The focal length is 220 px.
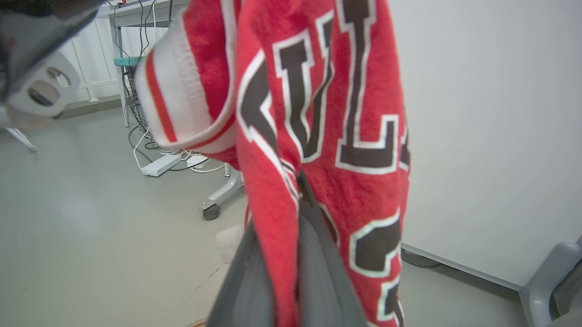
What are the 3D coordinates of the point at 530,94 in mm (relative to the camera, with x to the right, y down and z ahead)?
(458, -129, 392)

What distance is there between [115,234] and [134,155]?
69.6 centimetres

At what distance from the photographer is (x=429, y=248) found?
623 millimetres

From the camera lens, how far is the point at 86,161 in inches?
51.12

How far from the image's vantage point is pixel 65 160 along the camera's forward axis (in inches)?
51.82

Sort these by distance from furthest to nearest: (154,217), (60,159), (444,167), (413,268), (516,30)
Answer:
(60,159), (154,217), (413,268), (444,167), (516,30)

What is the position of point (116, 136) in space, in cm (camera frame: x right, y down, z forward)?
(-126.4, -19.2, 161.2)

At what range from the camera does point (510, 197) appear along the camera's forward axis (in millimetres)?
473

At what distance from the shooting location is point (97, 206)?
0.928 metres

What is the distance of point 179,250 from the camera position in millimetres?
735

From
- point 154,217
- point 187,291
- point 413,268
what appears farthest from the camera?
point 154,217

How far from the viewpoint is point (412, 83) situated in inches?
19.34

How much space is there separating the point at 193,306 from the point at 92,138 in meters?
1.672

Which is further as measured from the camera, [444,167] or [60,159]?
[60,159]

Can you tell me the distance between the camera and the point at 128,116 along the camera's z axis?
180.2cm

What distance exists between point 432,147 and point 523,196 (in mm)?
212

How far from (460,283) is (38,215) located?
1.577 metres

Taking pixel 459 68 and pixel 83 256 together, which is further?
pixel 83 256

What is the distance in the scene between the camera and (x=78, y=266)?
673 millimetres

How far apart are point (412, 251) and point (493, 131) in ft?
1.304

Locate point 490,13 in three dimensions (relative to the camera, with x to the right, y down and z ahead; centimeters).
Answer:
(37.0, -27.2, 37.9)

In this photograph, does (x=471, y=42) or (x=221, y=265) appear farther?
(x=221, y=265)

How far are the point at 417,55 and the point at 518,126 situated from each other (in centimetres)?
24.4
